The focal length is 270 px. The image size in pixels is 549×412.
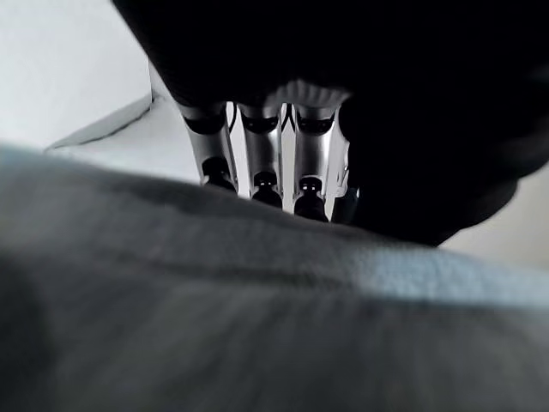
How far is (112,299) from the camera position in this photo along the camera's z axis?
0.064m

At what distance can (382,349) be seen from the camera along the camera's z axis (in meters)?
0.061

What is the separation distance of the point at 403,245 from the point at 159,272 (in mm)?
75

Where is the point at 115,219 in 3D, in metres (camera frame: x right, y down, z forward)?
(-0.049, -0.001, 0.080)

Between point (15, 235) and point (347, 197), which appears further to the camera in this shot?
point (347, 197)

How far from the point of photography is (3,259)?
0.220ft

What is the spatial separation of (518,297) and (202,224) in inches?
3.68

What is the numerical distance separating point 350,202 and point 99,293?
0.090 metres

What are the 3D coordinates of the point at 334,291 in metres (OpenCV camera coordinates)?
(0.014, 0.018, 0.071)

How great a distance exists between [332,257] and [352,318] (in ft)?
0.060

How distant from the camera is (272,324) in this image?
62 mm

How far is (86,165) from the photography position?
0.092 m

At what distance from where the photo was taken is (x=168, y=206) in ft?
0.280

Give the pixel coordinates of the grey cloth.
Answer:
[257,326]

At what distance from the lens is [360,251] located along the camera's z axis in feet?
0.261

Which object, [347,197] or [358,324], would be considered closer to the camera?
[358,324]

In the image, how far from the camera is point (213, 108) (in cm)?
11.1
